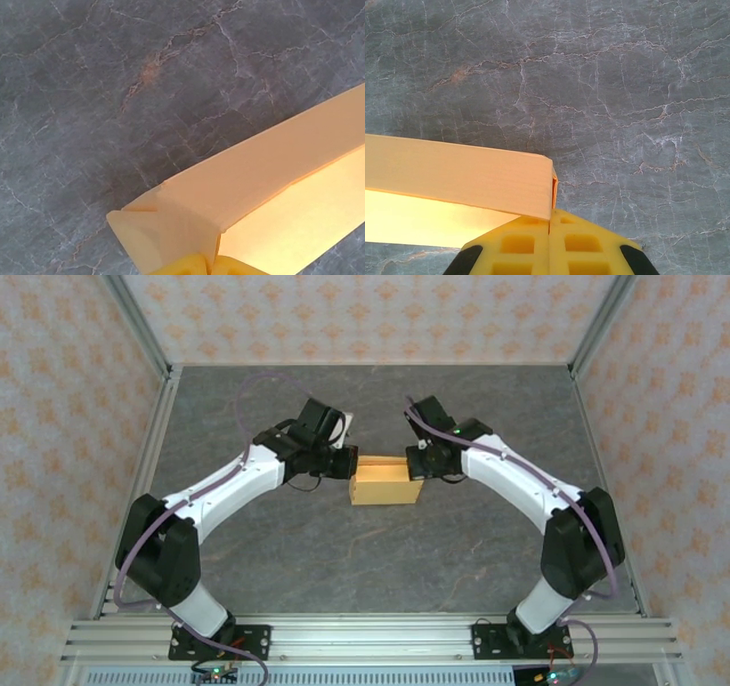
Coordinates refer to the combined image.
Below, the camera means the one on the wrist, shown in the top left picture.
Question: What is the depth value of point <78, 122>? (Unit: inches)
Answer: About 8.6 in.

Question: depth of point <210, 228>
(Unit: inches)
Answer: About 3.8 in.

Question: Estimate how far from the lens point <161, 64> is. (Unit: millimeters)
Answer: About 237 mm.

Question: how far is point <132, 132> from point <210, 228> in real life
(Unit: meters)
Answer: About 0.140 m.

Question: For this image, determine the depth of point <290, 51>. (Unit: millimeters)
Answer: About 266 mm.

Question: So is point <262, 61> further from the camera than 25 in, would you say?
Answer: No.

